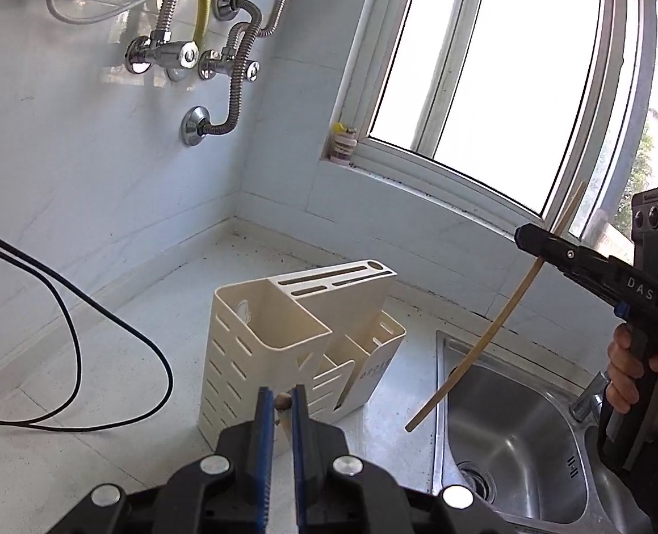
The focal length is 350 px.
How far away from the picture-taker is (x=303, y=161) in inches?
26.78

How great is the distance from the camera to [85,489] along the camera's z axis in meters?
0.204

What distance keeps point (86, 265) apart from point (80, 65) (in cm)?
24.4

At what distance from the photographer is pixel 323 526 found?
0.195ft

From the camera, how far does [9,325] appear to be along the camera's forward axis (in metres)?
0.246

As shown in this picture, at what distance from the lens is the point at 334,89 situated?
61.3cm

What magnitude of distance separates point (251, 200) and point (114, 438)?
0.567 meters

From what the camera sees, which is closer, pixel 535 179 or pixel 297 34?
pixel 297 34

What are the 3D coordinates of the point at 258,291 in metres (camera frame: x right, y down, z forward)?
(-0.058, 0.020, 0.281)

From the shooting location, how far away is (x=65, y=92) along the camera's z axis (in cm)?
23.1

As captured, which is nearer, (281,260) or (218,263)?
(218,263)

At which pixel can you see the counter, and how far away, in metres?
(8, 474), 0.170 metres

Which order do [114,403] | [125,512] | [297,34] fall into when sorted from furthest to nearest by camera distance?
1. [297,34]
2. [114,403]
3. [125,512]

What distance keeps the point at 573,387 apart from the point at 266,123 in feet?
2.976

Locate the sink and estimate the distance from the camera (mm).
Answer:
(518,445), 601 mm

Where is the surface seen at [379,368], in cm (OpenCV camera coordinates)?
(5.8, 11.1, 37.7)

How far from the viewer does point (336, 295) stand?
0.314m

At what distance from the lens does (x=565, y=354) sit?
674 millimetres

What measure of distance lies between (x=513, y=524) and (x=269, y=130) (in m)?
0.775
